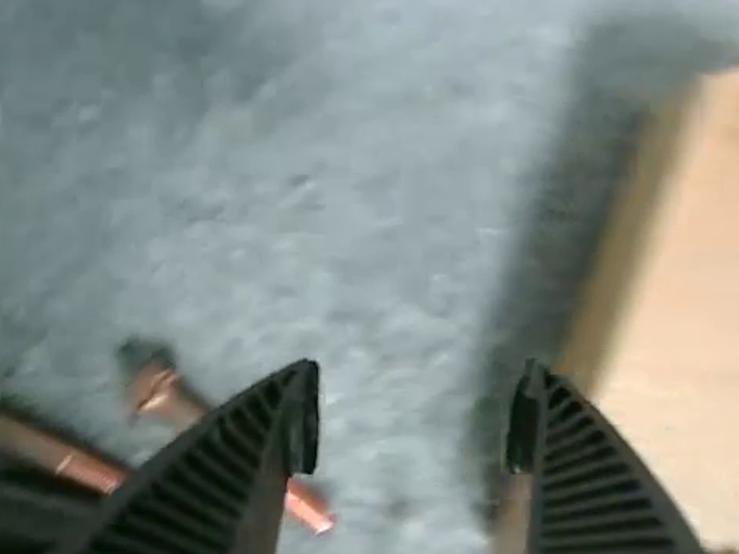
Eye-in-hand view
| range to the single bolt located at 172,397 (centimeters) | 21.3 |
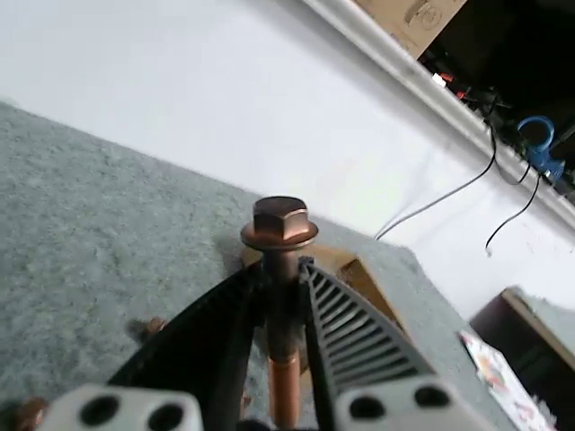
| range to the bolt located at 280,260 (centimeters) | 11.4 |
